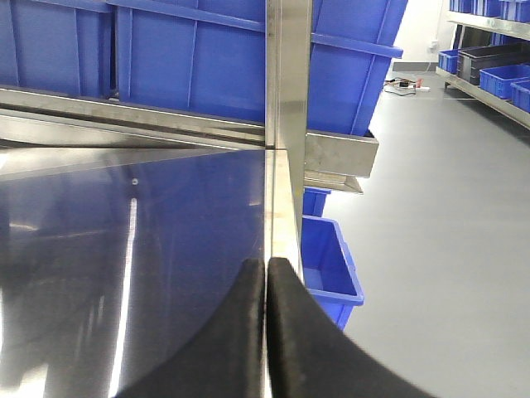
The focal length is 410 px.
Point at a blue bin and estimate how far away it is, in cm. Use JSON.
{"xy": [332, 282], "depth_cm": 115.5}
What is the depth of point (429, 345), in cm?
125.4
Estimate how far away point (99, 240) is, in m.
0.402
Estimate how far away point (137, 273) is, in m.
0.357
